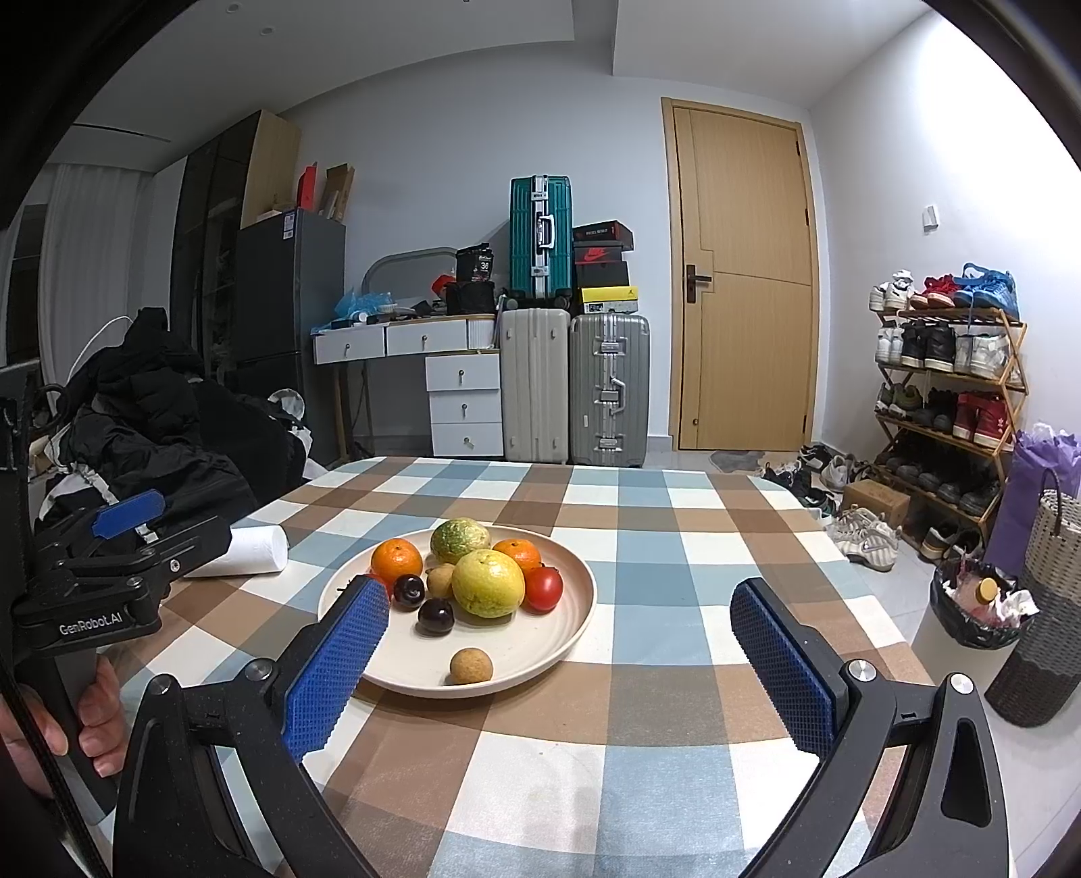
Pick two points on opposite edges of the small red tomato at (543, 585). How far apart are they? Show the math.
True size ≈ 3.4 cm
Edges: (543, 566), (544, 612)
Size in pixels = sqrt((544 - 543)^2 + (612 - 566)^2) = 46 px
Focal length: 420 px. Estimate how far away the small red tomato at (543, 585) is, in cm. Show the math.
Depth = focal length * true size / size in pixels = 420 * 3.4 / 46 = 31.0 cm
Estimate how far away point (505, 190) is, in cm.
203.3
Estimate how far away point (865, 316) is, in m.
1.75
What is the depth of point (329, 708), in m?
0.07
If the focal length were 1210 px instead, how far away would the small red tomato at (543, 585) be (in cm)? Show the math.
Depth = focal length * true size / size in pixels = 1210 * 3.4 / 46 = 89.4 cm
